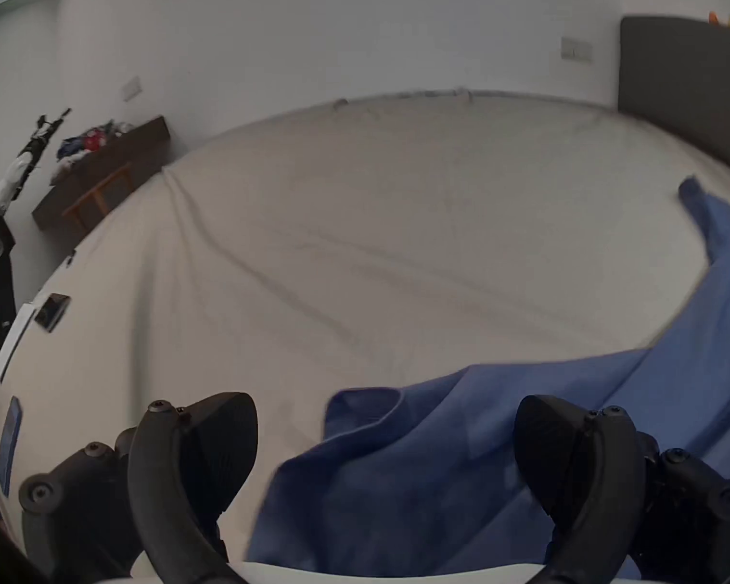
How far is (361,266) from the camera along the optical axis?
205 mm

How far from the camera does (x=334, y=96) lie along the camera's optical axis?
938 millimetres

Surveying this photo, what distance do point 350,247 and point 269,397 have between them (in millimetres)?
133

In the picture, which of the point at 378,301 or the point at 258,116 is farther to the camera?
the point at 258,116

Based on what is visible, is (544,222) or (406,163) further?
(406,163)

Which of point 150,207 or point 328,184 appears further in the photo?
point 150,207

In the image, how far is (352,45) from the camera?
77.3cm

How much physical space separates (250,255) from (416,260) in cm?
15.3

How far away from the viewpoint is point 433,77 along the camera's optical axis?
0.834 metres

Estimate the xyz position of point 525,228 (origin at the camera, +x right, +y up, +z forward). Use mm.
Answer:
(137, 53, 203)

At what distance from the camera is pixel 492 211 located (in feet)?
0.746

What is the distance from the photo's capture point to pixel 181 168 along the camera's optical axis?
0.686 meters

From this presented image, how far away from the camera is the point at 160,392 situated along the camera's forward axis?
0.506 ft

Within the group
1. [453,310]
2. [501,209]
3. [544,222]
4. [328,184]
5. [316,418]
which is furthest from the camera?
[328,184]

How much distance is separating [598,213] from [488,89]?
1.006m

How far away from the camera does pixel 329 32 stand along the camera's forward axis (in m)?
0.735

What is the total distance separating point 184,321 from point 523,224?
11.94 inches

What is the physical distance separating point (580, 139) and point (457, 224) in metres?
0.413

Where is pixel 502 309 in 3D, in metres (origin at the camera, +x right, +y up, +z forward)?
(0.084, -0.012, 0.154)

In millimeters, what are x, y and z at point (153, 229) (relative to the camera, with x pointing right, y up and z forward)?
(-356, 94, 365)

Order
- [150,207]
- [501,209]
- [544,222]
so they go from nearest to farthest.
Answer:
[544,222], [501,209], [150,207]

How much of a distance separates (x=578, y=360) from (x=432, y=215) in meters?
0.172

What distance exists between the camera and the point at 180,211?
38.7cm
